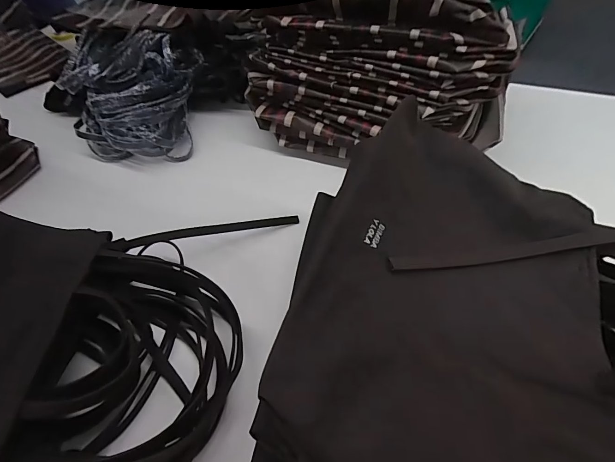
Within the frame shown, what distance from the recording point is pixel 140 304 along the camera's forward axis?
1.801 feet

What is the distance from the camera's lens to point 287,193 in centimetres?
75.1

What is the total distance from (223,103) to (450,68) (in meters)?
0.599

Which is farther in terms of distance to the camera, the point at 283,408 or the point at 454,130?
the point at 454,130

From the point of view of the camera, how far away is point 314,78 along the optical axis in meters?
0.715

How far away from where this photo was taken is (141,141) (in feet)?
2.528

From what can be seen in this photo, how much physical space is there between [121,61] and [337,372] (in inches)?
36.03

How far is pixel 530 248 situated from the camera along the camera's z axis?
0.437 meters

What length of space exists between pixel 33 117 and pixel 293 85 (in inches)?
31.78

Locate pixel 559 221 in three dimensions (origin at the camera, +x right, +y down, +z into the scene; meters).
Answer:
(0.294, -0.011, 0.456)

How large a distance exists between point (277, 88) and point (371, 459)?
69.9 centimetres

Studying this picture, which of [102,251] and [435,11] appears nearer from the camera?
[102,251]

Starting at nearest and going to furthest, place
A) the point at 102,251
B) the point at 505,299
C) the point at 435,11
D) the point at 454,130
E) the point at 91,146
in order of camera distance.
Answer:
1. the point at 505,299
2. the point at 102,251
3. the point at 435,11
4. the point at 454,130
5. the point at 91,146

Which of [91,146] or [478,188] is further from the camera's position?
[91,146]

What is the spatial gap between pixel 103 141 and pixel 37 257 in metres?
0.445

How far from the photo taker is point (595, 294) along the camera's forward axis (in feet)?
1.338

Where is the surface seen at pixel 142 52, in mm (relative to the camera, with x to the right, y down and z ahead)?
(-425, -457, 867)

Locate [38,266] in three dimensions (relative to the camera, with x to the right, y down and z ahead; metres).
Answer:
(-0.362, 0.048, 0.438)

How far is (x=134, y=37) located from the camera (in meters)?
0.870

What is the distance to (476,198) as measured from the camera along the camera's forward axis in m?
0.449

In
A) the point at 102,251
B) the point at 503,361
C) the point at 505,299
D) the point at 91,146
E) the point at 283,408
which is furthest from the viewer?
the point at 91,146

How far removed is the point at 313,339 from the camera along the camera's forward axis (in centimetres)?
30.0

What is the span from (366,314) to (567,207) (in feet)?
1.024
